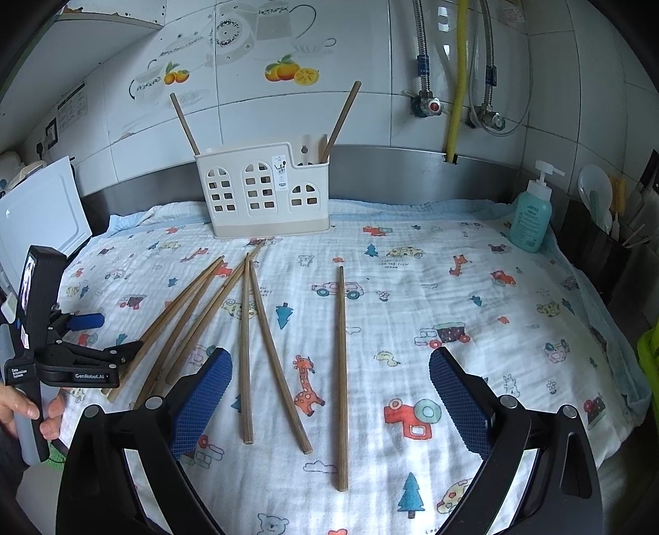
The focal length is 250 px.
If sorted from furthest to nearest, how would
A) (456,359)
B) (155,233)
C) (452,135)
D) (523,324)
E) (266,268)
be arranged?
1. (155,233)
2. (452,135)
3. (266,268)
4. (523,324)
5. (456,359)

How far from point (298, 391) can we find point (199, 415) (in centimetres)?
11.9

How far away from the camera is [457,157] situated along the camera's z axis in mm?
413

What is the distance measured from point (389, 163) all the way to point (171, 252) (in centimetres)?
41.8

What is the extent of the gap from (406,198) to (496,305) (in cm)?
30.1

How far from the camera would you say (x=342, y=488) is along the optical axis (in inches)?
4.67

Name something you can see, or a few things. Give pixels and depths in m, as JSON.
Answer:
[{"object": "cream utensil holder", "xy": [264, 193], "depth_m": 0.337}, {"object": "printed cloth", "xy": [453, 288], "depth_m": 0.272}, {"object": "soap bottle", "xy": [531, 214], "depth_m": 0.311}]

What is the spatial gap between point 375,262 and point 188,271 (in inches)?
9.92

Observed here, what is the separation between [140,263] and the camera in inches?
13.28

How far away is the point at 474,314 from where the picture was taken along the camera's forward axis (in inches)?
9.35

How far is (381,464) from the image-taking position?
13.4cm

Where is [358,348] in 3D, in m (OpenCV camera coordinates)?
(0.026, 0.060, 0.216)

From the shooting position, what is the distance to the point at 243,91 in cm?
36.3

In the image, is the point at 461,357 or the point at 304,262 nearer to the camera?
the point at 461,357

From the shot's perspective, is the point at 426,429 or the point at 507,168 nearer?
the point at 426,429

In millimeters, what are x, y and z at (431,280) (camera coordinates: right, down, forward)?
(122, 0, 286)

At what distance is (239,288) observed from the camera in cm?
28.5

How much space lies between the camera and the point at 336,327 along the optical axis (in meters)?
0.236
